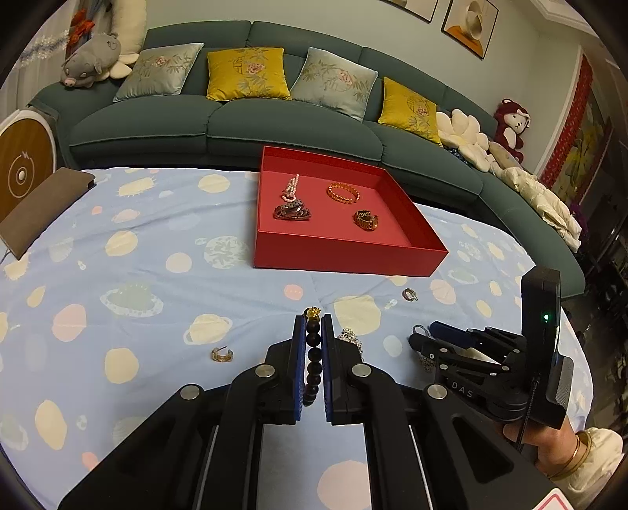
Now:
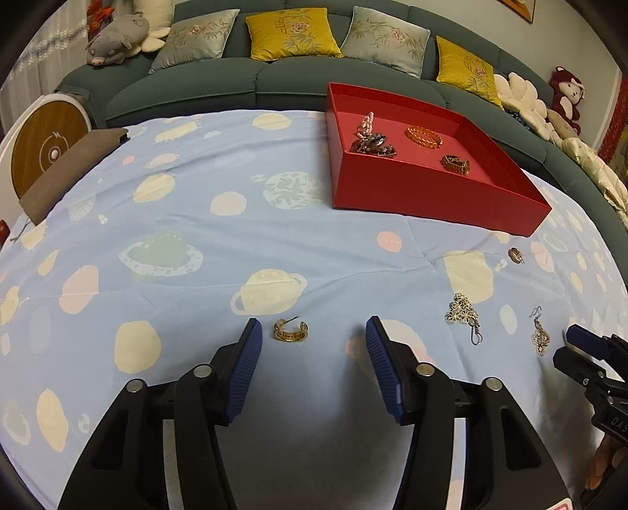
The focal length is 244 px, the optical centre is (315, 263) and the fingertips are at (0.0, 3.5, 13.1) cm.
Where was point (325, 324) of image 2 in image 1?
[244, 350]
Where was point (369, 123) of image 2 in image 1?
[293, 185]
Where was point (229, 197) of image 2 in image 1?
[179, 257]
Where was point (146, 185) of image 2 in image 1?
[115, 239]
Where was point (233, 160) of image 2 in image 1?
[182, 222]
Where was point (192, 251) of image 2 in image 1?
[155, 299]
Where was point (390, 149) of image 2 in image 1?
[306, 212]
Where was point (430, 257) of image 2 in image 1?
[324, 303]
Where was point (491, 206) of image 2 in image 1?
[387, 258]
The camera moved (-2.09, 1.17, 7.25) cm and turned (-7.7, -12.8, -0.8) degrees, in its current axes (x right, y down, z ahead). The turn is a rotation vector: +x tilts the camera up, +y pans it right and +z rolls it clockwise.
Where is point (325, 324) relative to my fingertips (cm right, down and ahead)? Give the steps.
Same point in image 1: (244, 350)
Lens distortion: too large to triangulate
Depth ≈ 12.8 cm
Right of the camera = (x - centre x) × depth / focal length = (325 - 315) × 12.8 / 244 = 0.5 cm
Down from the camera = (y - centre y) × depth / focal length = (324 - 263) × 12.8 / 244 = 3.2 cm
From the fingertips = (right, down, depth) - fingertips = (0.5, 3.2, 12.8) - (0.0, 3.5, 13.1) = (0.5, -0.3, -0.3) cm
Between the fingers? yes
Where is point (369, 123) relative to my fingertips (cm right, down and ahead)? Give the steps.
Same point in image 1: (293, 185)
Lens distortion: too large to triangulate
Depth ≈ 27.1 cm
Right of the camera ≈ 7.0 cm
Down from the camera ≈ -18.1 cm
From the fingertips = (right, down, depth) - fingertips = (7.0, -18.1, 27.1) - (0.0, 3.5, 13.1) = (7.0, -21.6, 14.0) cm
Between the fingers? no
